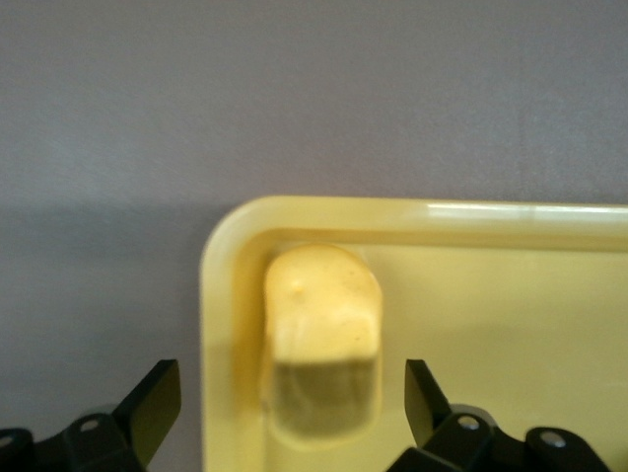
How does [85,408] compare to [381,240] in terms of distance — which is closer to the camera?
[381,240]

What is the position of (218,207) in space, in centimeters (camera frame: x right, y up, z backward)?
(-5.2, 1.5, -20.8)

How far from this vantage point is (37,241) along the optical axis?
22.0cm

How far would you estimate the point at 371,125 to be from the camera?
0.645 feet

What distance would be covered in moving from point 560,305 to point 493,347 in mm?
40

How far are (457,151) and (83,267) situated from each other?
21.6 cm

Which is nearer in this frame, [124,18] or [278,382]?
[278,382]

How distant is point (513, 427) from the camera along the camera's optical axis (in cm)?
20.1

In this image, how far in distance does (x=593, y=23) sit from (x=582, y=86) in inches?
1.17

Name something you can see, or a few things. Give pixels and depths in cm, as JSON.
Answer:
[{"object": "potato", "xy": [322, 341], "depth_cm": 17.2}, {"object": "tray", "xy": [492, 335], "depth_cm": 19.8}]

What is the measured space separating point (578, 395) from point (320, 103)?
0.666 ft

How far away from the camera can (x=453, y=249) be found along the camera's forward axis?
0.197 m

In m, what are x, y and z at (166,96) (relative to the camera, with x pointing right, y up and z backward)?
(-0.079, 0.075, -0.205)

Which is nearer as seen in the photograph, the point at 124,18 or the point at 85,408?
the point at 124,18

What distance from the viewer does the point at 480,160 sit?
0.636ft

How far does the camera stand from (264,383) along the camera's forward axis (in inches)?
7.14

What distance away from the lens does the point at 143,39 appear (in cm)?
20.4

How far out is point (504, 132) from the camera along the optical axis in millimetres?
192
